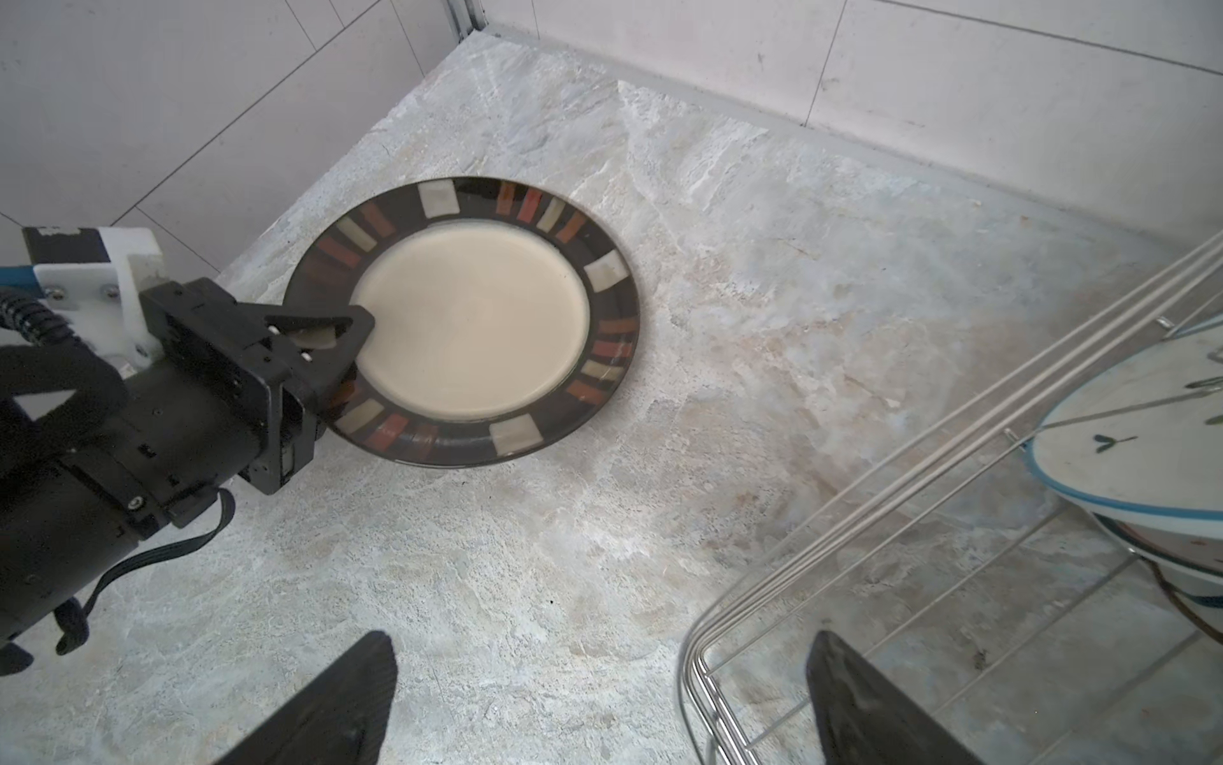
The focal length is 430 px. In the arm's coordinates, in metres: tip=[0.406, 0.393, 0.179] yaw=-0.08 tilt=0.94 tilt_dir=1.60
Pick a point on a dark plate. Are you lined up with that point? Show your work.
Dark plate: pixel (392, 431)
Where the gripper would land if lowered vertically: (625, 647)
Offset right in the picture ≈ -0.129 m
Offset up in the picture ≈ 0.107 m
Picture right, in the arm's axes = (cos(yaw), sin(yaw)) = (cos(-0.08), sin(-0.08)) = (0.997, -0.080)
Picture up, in the arm's axes = (-sin(yaw), cos(yaw)) = (0.080, 0.997)
Move = offset right × picture right + offset up × picture up = -0.129 × (0.997, -0.080) + 0.107 × (0.080, 0.997) = (-0.120, 0.117) m
New position = tip + move = (0.406, 0.393) + (-0.120, 0.117) = (0.286, 0.510) m
Distance to move = √((-0.120)² + 0.117²) = 0.168 m
Lined up (within 0.02 m)? 0.168 ≥ 0.02, so no
